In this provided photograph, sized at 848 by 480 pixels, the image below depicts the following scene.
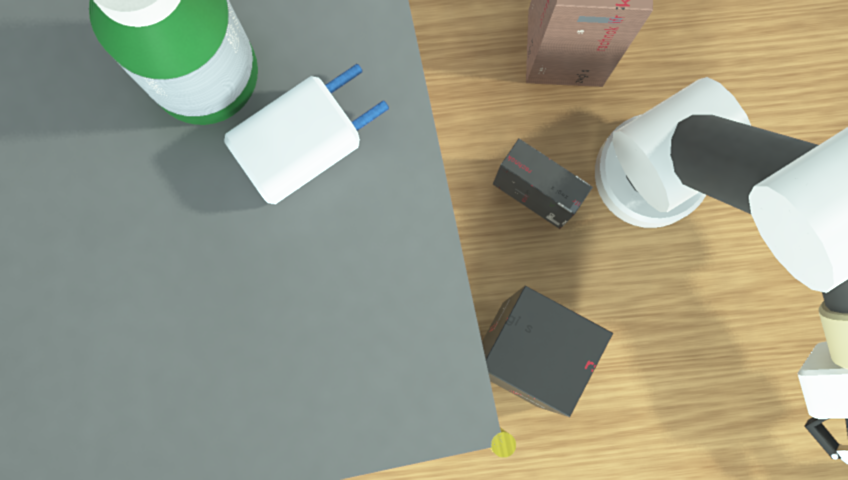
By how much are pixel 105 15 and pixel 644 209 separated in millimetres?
641

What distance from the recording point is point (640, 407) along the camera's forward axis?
90.2 cm

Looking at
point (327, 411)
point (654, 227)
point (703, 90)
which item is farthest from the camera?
point (654, 227)

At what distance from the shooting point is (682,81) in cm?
94.2

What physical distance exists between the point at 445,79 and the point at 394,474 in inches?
14.48

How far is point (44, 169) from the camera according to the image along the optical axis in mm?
416

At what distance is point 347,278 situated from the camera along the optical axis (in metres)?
0.411

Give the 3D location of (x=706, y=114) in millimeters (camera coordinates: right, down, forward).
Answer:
(219, -97, 773)

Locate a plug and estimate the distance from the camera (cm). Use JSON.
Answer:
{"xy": [297, 136], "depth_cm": 39.4}

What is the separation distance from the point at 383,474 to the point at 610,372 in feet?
0.738

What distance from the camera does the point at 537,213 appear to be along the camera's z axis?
0.920 meters

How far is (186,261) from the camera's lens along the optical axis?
1.348 ft

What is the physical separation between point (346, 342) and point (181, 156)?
0.342ft

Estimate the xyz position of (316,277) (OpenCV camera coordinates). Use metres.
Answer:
(-0.044, 0.015, 0.411)

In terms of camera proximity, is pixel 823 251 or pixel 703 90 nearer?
pixel 823 251

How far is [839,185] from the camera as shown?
22.88 inches

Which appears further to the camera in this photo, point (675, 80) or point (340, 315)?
point (675, 80)

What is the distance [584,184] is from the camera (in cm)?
83.6
